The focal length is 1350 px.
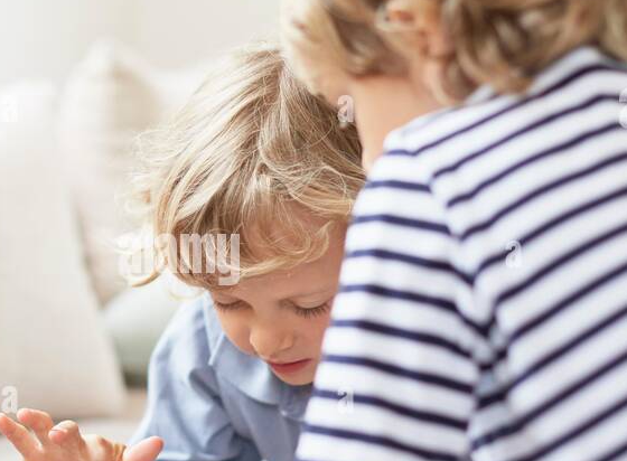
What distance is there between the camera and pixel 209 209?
108 centimetres

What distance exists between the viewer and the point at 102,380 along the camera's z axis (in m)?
1.72

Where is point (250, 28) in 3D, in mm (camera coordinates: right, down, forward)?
(-129, -407, 2761)

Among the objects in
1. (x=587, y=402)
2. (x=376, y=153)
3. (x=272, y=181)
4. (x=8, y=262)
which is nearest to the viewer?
(x=587, y=402)

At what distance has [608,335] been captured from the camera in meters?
0.72

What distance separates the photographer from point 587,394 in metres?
0.71

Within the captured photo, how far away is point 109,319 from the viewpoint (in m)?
1.90

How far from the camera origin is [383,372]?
719mm

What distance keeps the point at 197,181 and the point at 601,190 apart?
0.44 metres

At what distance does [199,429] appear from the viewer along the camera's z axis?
128cm

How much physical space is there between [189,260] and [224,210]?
0.06 m

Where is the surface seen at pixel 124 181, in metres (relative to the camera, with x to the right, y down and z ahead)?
(-0.28, -0.07, 2.03)

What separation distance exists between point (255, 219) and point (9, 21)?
4.88 feet

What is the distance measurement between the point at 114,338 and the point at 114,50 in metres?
0.54

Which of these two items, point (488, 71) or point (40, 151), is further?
point (40, 151)

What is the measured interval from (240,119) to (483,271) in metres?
0.46

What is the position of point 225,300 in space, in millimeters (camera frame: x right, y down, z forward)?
(-72, 57, 1107)

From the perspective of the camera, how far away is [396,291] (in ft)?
2.39

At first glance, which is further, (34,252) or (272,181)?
(34,252)

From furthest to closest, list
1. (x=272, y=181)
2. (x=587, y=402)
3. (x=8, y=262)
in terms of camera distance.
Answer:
(x=8, y=262) > (x=272, y=181) > (x=587, y=402)

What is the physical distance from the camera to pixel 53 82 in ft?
8.54

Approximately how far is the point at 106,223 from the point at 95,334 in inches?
12.5

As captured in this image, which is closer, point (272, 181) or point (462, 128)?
point (462, 128)
